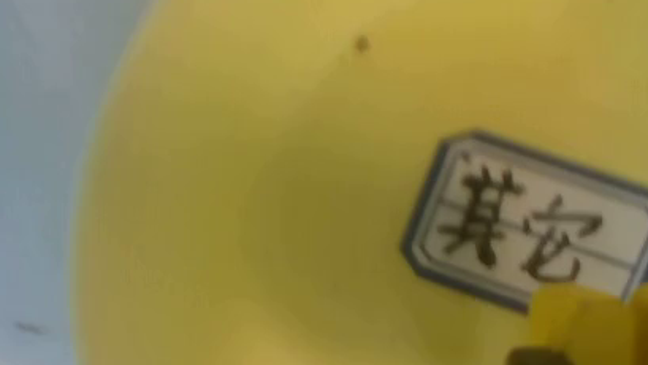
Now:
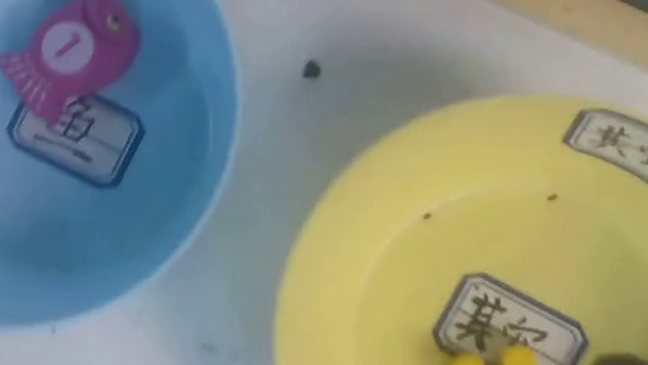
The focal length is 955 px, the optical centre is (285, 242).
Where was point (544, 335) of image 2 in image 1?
[597, 223]
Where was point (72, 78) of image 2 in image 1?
out of view
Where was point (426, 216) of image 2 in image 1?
[360, 46]
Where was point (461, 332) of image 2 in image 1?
[451, 240]
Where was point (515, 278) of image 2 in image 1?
[535, 131]
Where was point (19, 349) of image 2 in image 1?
out of view
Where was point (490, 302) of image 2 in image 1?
[494, 180]
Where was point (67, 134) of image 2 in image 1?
out of view
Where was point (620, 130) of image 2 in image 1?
out of view
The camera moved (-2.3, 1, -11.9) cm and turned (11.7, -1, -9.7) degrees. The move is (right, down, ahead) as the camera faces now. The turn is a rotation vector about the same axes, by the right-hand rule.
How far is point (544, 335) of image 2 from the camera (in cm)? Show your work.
Same point in image 1: (597, 223)
Lens distortion: small
Without the rotation = (597, 223) rotated by (-11.7, 1, 9.7) degrees = (605, 476)
Shift in y = 476 - 335 = 141 px
Pixels from centre = 476 - 242 = 234 px
Depth = (focal length × move down - pixels from centre × move ahead) / shift = (955 × 1 - 234 × (-11.9)) / 141 = (955 - (-2784.6)) / 141 = 3739.6 / 141 = 26.5 cm
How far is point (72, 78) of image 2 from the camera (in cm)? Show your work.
Same point in image 1: out of view, so can't triangulate
Estimated depth ≈ 27.6 cm
